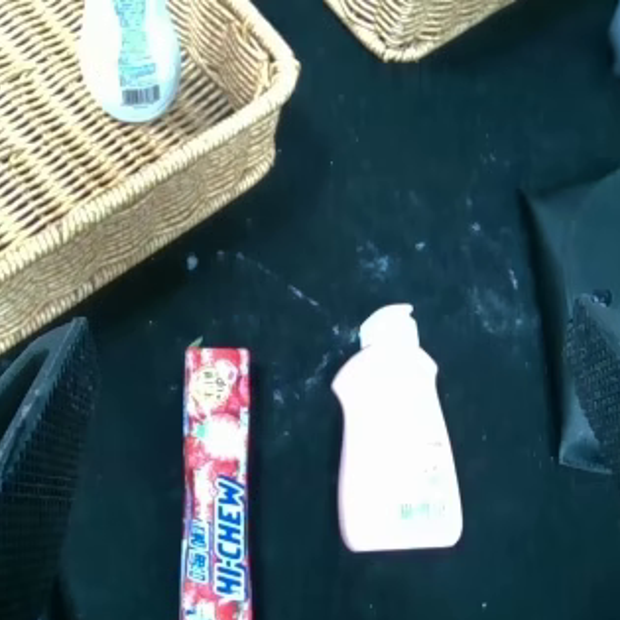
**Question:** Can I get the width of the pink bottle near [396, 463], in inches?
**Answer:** 1.9 inches

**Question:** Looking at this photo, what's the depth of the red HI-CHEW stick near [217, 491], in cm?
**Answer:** 27.7 centimeters

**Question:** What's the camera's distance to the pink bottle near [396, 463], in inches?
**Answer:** 11.1 inches

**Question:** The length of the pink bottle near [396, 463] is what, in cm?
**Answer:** 11.5 centimeters

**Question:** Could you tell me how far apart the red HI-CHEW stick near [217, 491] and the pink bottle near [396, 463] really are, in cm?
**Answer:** 8.0 centimeters

